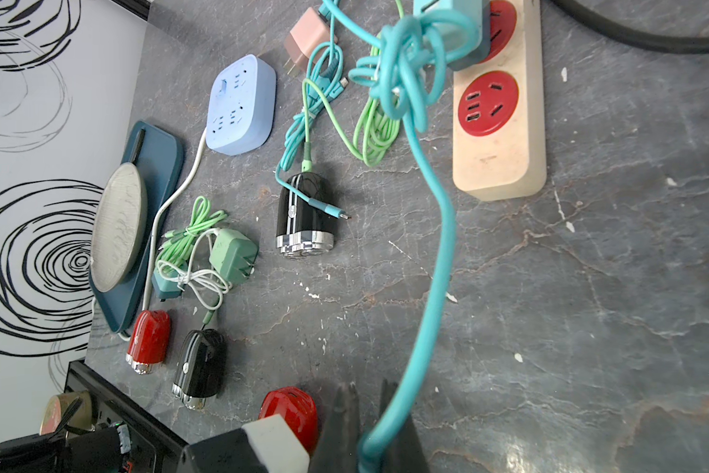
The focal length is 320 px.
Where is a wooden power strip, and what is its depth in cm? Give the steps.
Position in the image: (497, 154)
Opposite edges: (462, 70), (542, 70)
Span in the image = 542 − 462 = 80 px
Real span ≈ 4.7 cm
Distance from the camera = focal length × real span / span in the image = 320 × 4.7 / 80 = 18.8 cm
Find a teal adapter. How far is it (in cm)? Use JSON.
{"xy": [451, 2], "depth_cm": 16.3}
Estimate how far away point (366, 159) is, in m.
0.25
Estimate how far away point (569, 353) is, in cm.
17.4
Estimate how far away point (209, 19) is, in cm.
50.8
